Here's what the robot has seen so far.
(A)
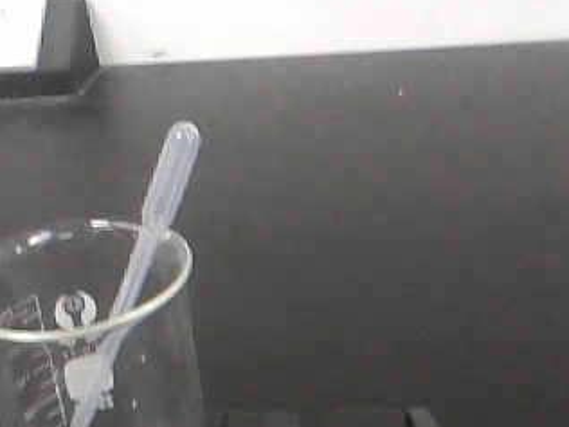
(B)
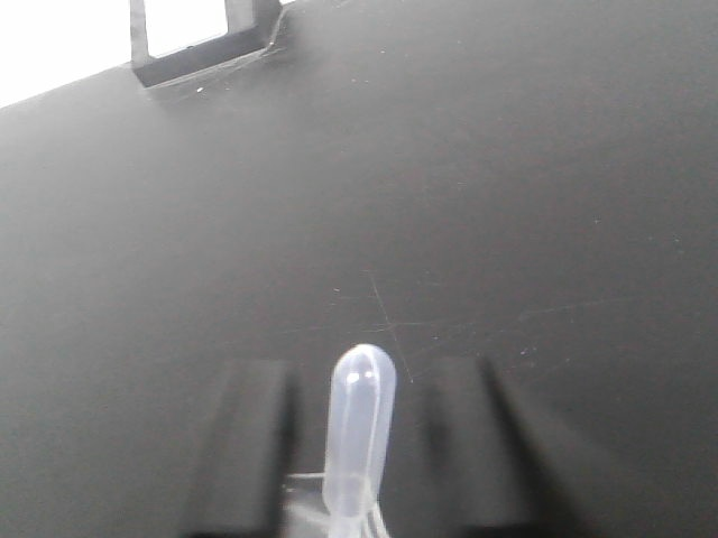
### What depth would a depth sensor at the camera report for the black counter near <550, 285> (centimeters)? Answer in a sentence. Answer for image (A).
I'd say 44.0 cm.

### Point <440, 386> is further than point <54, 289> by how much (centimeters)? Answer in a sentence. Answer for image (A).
My estimate is 5.1 cm.

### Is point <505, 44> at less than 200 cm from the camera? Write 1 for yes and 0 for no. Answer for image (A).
1

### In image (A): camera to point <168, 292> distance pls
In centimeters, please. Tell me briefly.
Roughly 28.9 cm.

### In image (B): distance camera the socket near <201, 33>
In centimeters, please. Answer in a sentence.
It's 52.6 cm away.

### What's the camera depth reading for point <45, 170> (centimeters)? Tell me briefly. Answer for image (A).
Roughly 62.8 cm.

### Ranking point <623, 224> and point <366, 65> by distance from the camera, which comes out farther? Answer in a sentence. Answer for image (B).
Point <366, 65> is further away.

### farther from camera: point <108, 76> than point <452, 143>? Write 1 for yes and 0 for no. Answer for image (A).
1

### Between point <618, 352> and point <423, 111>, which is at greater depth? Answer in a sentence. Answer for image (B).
The more distant is point <423, 111>.

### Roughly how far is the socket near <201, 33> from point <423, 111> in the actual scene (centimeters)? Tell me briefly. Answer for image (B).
About 27.4 cm, straight-line.

